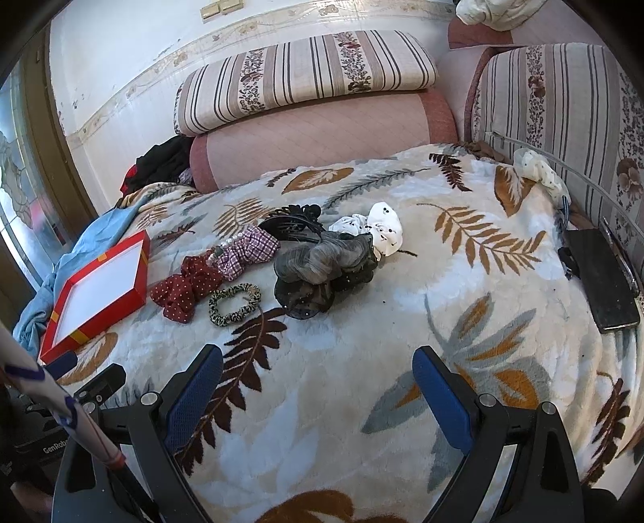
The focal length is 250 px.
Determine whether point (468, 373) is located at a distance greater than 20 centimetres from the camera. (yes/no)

no

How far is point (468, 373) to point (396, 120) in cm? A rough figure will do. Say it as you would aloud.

sixty-two centimetres

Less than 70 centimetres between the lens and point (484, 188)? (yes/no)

yes

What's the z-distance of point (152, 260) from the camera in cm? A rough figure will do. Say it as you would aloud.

thirty-eight centimetres

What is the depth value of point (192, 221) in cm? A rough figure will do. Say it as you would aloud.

forty-seven centimetres

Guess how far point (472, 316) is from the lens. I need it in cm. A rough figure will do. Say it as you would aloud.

eighteen centimetres

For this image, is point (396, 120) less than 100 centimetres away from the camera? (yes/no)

yes

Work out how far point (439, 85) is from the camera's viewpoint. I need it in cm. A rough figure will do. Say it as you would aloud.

fifty centimetres

